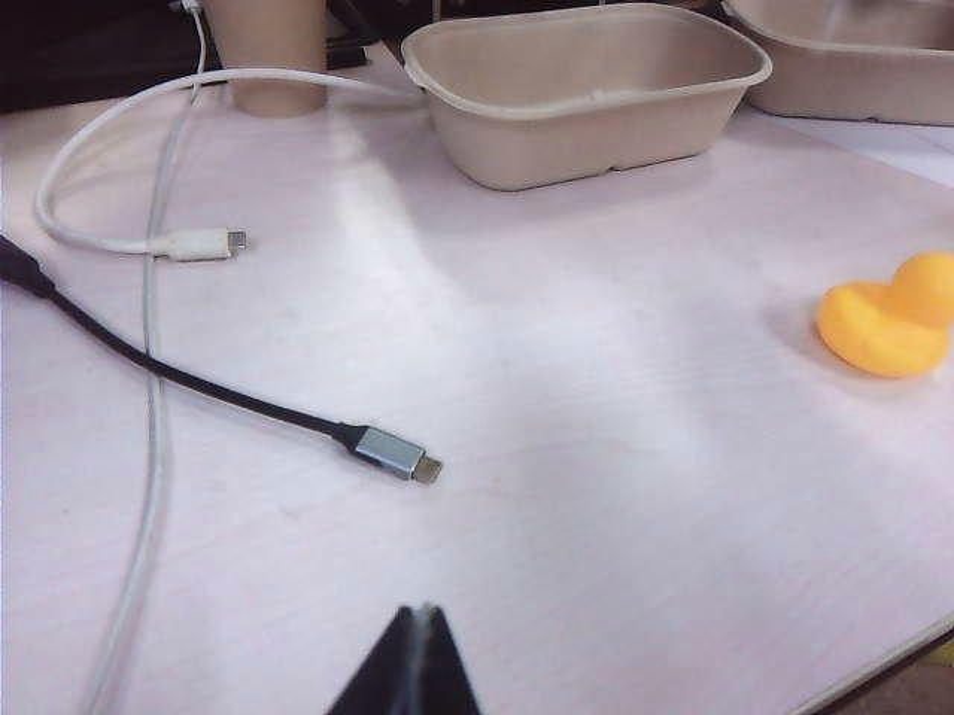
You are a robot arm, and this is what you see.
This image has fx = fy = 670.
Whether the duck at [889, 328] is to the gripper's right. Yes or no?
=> Yes.
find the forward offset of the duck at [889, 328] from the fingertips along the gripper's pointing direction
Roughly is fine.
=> 16 centimeters.
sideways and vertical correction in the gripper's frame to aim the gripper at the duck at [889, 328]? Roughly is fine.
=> 15 centimeters right; 3 centimeters down.
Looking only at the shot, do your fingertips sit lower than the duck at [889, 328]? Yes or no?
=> Yes.
